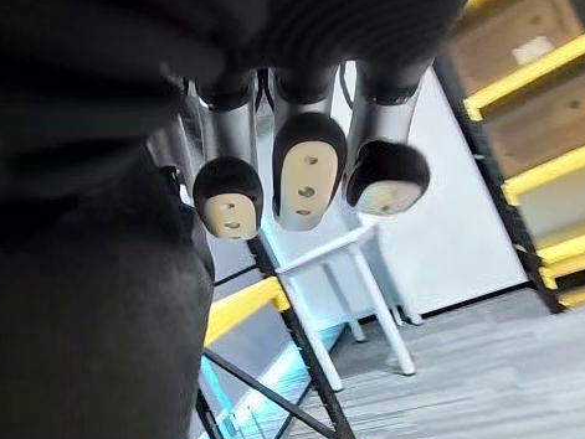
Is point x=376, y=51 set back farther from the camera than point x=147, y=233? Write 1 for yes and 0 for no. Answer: 0
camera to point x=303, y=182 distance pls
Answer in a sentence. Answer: The camera's distance to point x=303, y=182 comes out to 11.6 cm.
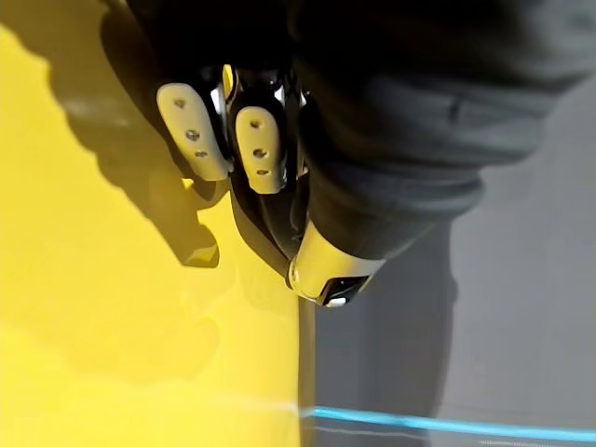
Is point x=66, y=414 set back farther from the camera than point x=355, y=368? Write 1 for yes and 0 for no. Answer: 0
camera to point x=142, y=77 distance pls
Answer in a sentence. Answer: The camera's distance to point x=142, y=77 comes out to 9.3 cm.
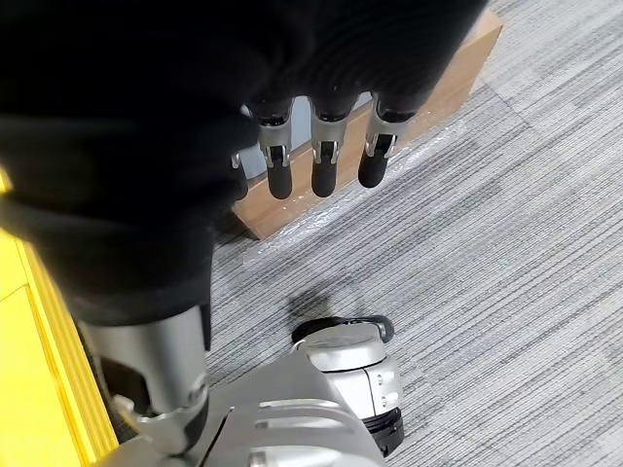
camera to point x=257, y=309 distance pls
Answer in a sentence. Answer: The camera's distance to point x=257, y=309 comes out to 56.9 cm.
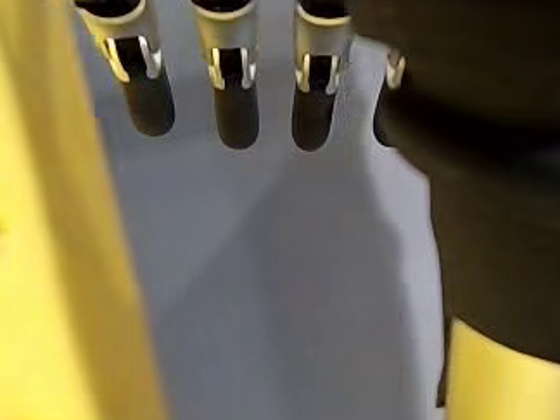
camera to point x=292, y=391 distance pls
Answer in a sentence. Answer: The camera's distance to point x=292, y=391 comes out to 65.4 cm.
